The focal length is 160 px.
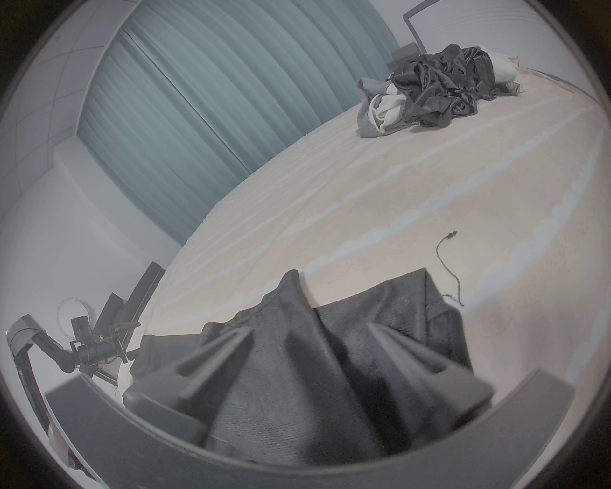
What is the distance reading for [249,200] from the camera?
1.748 ft

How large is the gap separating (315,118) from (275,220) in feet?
4.49

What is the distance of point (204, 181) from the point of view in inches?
60.62

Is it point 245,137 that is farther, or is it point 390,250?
point 245,137

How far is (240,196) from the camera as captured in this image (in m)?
0.73

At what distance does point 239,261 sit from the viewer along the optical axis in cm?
26.2

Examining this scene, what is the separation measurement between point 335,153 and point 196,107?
1609mm

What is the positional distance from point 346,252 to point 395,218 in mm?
53

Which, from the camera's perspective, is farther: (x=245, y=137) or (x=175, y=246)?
(x=175, y=246)

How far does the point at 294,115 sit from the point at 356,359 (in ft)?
5.18

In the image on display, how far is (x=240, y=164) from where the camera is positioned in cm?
144.3

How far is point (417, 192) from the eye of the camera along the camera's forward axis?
0.14 metres

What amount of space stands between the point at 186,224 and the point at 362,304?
245.8 cm

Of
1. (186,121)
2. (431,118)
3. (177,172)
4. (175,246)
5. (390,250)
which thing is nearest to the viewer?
(390,250)

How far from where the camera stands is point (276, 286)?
16.6 cm

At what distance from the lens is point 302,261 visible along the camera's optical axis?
6.65 inches

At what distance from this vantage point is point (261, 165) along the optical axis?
1.46 metres

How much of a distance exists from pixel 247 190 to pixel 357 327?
766 mm

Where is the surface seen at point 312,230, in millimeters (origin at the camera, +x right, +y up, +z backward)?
(9, 16, -193)

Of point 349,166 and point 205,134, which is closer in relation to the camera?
point 349,166

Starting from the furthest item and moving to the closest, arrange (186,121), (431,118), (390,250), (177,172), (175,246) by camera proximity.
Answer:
1. (175,246)
2. (177,172)
3. (186,121)
4. (431,118)
5. (390,250)

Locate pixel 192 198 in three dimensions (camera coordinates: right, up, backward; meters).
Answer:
(-1.329, 0.543, -1.663)

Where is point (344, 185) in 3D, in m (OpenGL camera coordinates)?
(0.055, 0.082, -0.220)
